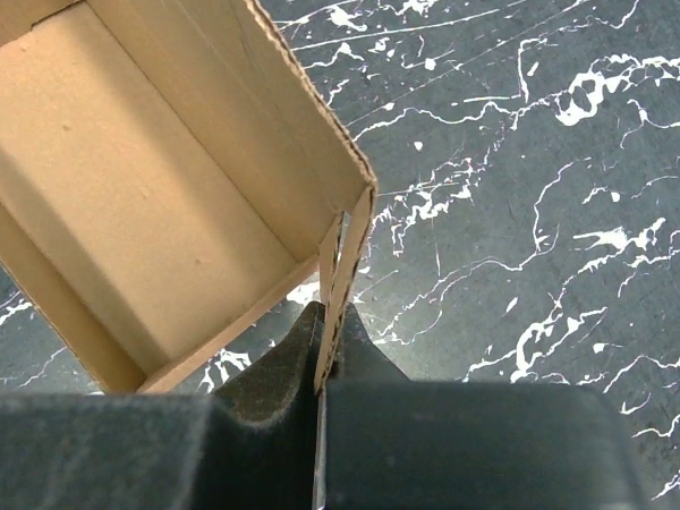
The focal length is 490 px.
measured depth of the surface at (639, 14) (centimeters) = 30
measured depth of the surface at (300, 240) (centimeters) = 23
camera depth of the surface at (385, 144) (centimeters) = 27
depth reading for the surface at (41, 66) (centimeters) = 24
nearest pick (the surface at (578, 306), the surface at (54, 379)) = surface at (54, 379)
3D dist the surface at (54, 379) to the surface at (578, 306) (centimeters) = 27
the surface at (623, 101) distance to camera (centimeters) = 30
